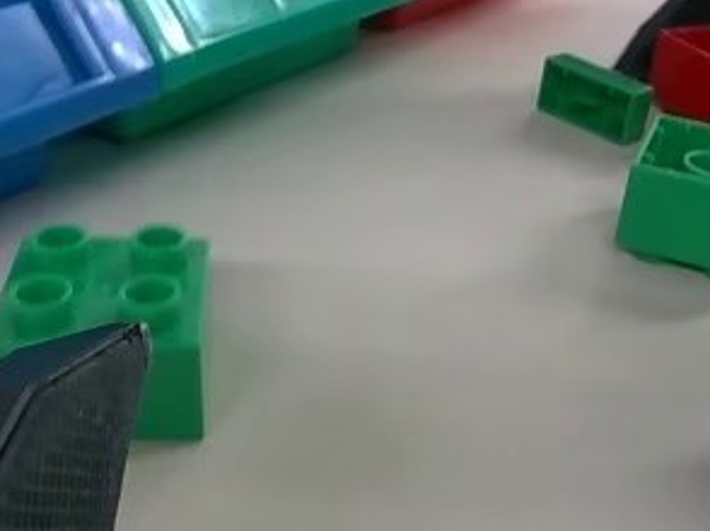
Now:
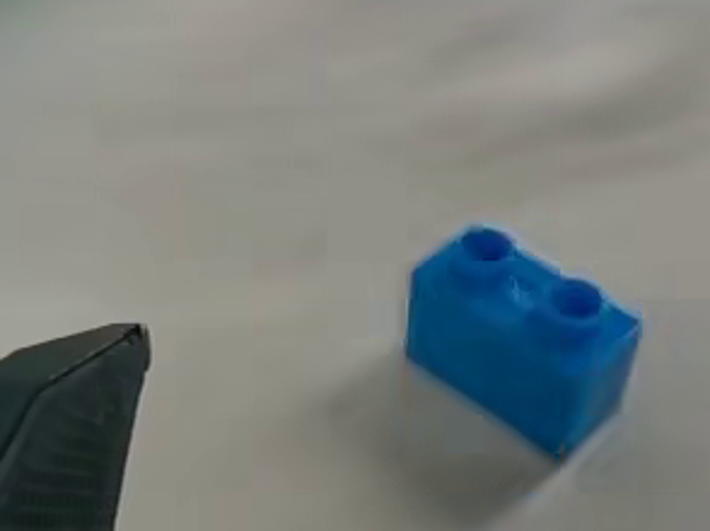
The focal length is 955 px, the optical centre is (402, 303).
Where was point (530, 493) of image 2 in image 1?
out of view
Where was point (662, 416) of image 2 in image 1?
out of view
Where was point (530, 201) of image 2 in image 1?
out of view
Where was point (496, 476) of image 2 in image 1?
out of view
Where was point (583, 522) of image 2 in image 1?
out of view
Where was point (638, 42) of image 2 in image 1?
out of view
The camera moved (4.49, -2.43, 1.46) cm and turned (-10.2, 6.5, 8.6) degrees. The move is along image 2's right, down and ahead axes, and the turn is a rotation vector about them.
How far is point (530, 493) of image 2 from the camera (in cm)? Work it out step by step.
Same point in image 1: out of view, so can't triangulate
Depth by eye ≈ 14.1 cm
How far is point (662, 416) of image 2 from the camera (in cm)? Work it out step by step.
Same point in image 1: out of view, so can't triangulate
Depth by eye ≈ 15.3 cm
